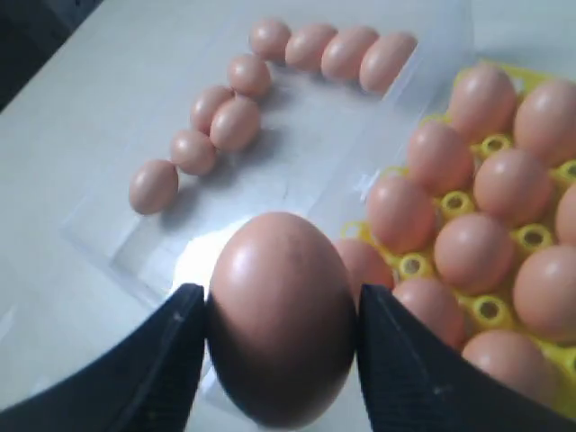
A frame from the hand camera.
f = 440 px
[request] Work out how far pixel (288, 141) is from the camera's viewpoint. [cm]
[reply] 43.9
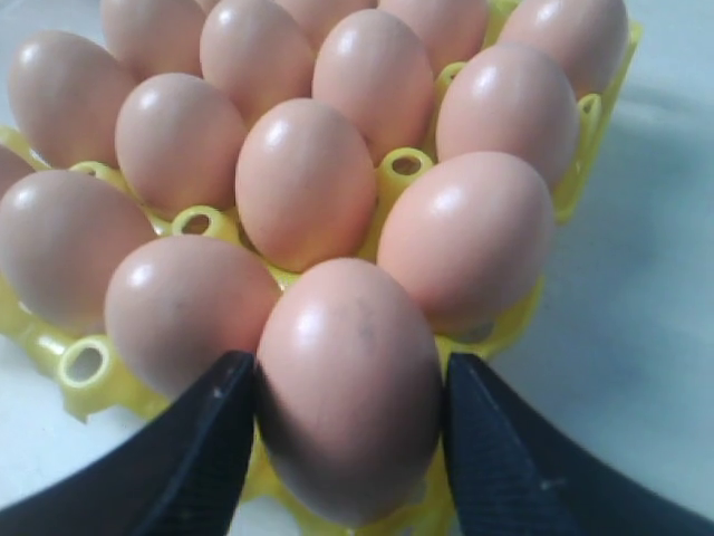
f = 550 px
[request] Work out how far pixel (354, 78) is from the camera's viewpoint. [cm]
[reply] 17.1
